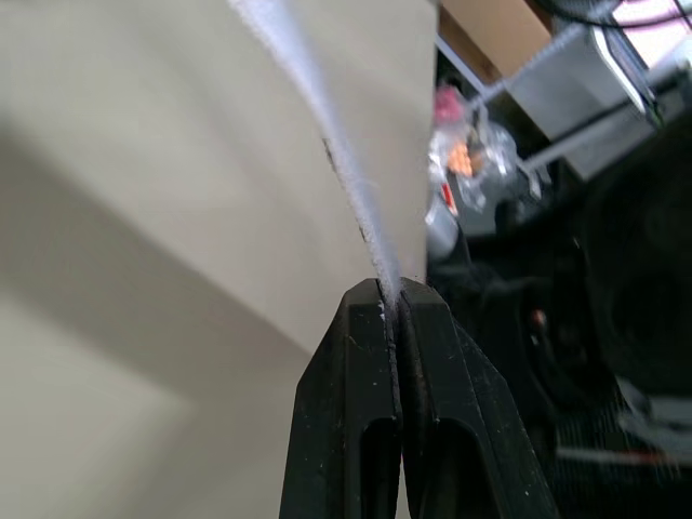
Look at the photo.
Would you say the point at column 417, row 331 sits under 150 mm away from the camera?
yep
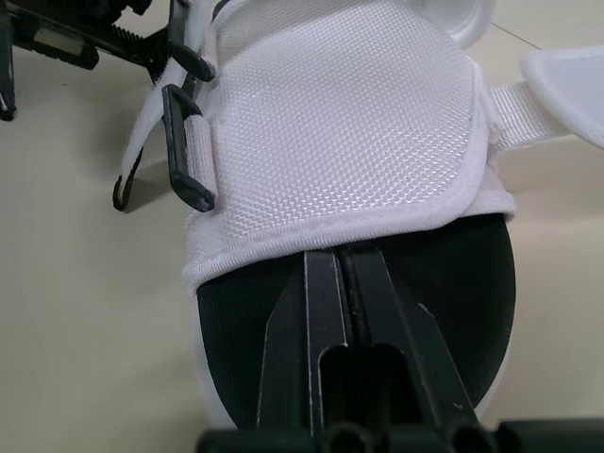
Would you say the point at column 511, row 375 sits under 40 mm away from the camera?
nope
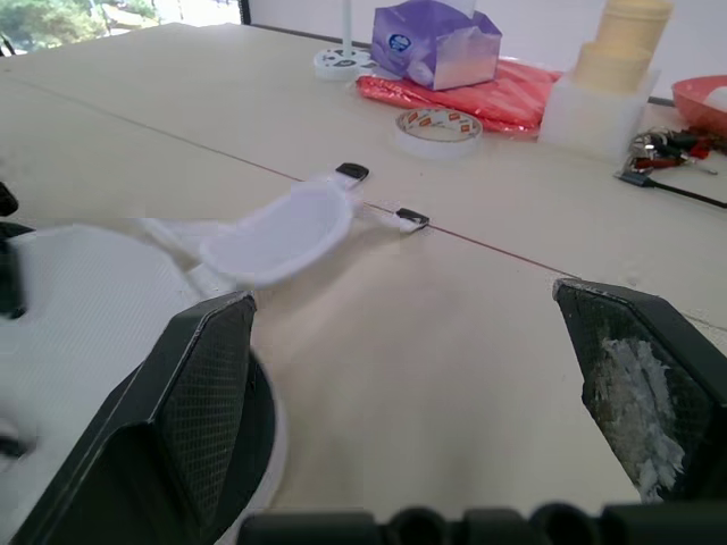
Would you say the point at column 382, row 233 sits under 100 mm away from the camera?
nope
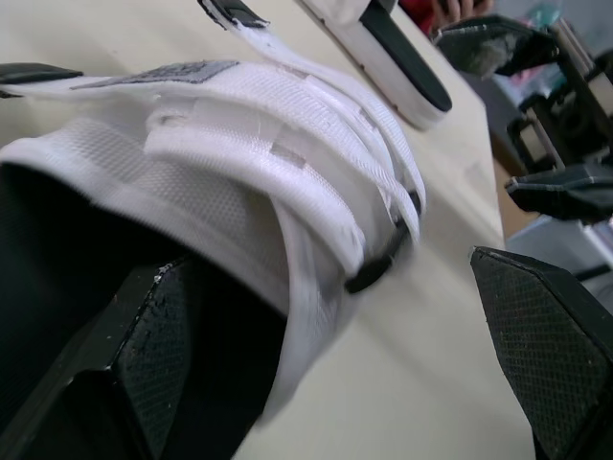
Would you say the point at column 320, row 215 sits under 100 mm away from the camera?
yep
